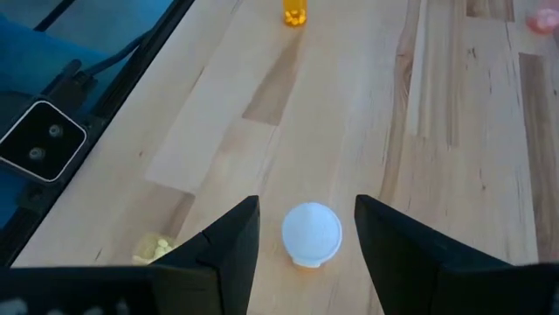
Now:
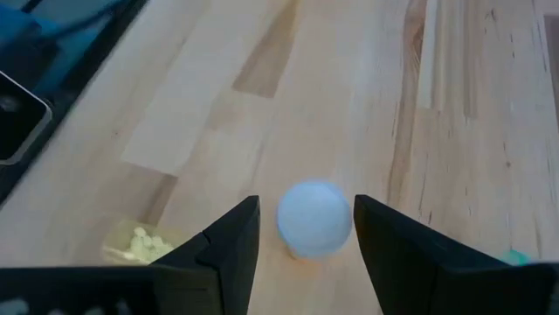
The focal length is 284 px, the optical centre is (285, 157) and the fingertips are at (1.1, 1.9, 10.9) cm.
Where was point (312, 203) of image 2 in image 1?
[311, 219]
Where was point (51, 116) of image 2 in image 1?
[87, 140]
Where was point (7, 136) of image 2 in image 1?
[53, 159]
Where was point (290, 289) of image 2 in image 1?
[290, 294]
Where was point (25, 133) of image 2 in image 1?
[68, 156]
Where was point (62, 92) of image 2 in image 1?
[96, 118]
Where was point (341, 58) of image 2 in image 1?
[338, 89]
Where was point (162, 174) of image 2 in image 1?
[181, 192]
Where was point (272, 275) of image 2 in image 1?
[274, 282]
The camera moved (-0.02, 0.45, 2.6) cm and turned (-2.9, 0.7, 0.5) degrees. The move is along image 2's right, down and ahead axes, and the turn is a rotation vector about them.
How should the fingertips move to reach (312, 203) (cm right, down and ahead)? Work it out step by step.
Match in image 1: (311, 219)
Lens distortion: small
Corrected for the turn = (311, 219) rotated by (2.9, -0.7, -0.5) degrees = (308, 204)
Disparity in x = 308 - 312 = -4 px, too small to triangulate
Depth ≈ 11.6 cm
Right of the camera = (x - centre x) × depth / focal length = (312 - 285) × 11.6 / 284 = 1.1 cm
Down from the camera = (y - centre y) × depth / focal length = (203 - 157) × 11.6 / 284 = 1.9 cm
From the fingertips = (right, down, depth) - fingertips = (1.1, 1.9, 11.6) - (1.1, 1.9, 10.9) = (0.0, 0.0, 0.7) cm
Is that point where the fingertips would close? maybe
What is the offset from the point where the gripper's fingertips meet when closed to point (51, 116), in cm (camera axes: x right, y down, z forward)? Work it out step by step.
Match in image 1: (87, 140)
Lens distortion: small
Corrected for the turn = (87, 140) rotated by (2.9, -0.7, -0.5) degrees = (81, 127)
Disparity in x = 81 - 51 = 30 px
Pixels from centre = 81 - 285 = -204 px
Depth = (focal length × move right - pixels from centre × move ahead) / disparity = (284 × (-0.02) - (-204) × 2.6) / 30 = (-5.68 - (-530.4)) / 30 = 524.72 / 30 = 17.5 cm
Right of the camera ≈ -14.6 cm
Down from the camera ≈ -2.6 cm
From the fingertips = (right, down, depth) - fingertips = (-14.6, -2.6, 17.5) - (1.1, 1.9, 10.9) = (-15.7, -4.5, 6.6) cm
Is that point where the fingertips would close? no
